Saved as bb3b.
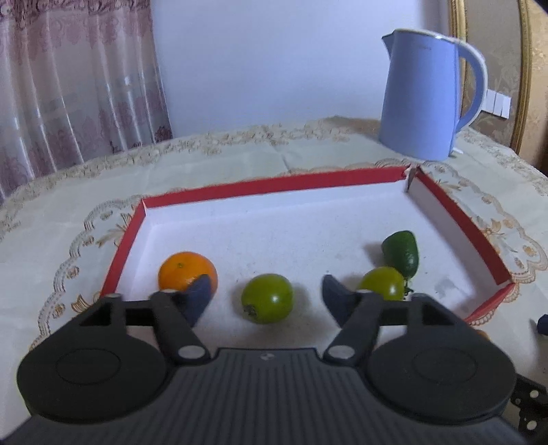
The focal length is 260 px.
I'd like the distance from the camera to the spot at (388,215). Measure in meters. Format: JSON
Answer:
{"value_m": 0.249}
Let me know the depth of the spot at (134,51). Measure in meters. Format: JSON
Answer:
{"value_m": 0.844}
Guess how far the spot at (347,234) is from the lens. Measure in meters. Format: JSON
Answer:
{"value_m": 0.231}
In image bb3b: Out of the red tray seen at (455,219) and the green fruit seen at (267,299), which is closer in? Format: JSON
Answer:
{"value": "green fruit"}
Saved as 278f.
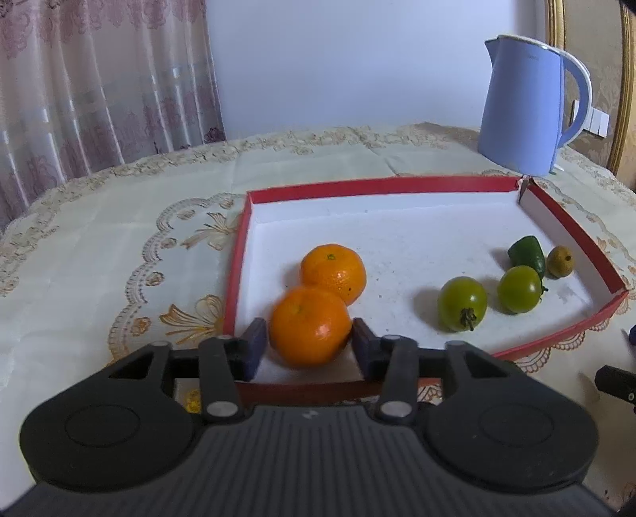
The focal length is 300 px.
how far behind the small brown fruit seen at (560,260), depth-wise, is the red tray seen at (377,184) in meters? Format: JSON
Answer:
{"value_m": 0.084}
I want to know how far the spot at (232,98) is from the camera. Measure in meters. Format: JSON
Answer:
{"value_m": 1.054}
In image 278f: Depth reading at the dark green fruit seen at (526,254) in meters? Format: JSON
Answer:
{"value_m": 0.192}
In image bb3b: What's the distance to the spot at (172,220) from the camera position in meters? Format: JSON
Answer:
{"value_m": 0.259}
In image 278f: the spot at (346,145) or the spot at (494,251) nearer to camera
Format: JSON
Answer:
{"value": "spot at (494,251)"}
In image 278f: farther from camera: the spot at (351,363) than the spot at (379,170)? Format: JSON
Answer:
{"value": false}
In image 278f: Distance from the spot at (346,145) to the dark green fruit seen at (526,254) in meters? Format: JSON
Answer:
{"value_m": 0.327}
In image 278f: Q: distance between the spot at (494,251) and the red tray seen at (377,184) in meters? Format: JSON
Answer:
{"value_m": 0.125}
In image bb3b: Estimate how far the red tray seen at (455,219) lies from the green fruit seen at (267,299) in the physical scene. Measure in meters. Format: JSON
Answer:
{"value_m": 0.199}
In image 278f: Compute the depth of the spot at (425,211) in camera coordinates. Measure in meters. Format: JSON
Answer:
{"value_m": 0.278}
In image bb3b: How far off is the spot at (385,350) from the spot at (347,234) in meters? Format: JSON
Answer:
{"value_m": 0.181}
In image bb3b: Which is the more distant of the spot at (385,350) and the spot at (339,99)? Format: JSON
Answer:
{"value": "spot at (339,99)"}
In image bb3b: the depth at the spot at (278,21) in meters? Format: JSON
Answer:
{"value_m": 0.769}
